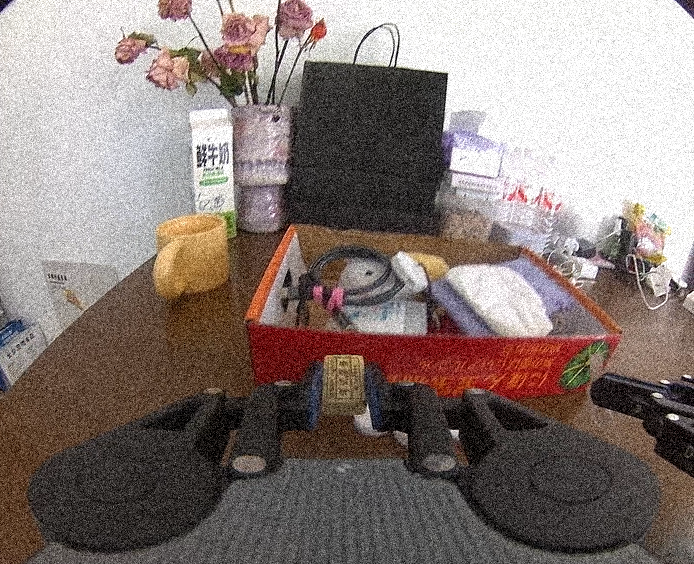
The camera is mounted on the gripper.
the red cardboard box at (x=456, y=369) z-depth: 0.22 metres
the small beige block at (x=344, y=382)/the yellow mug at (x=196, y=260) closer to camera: the small beige block
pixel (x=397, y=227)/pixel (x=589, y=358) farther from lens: pixel (x=397, y=227)
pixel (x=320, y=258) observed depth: 0.31 metres
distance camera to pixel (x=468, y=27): 0.48 metres
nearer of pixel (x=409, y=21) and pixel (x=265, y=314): pixel (x=265, y=314)
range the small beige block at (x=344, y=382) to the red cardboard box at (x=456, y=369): 0.13 metres
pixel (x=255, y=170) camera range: 0.53 metres
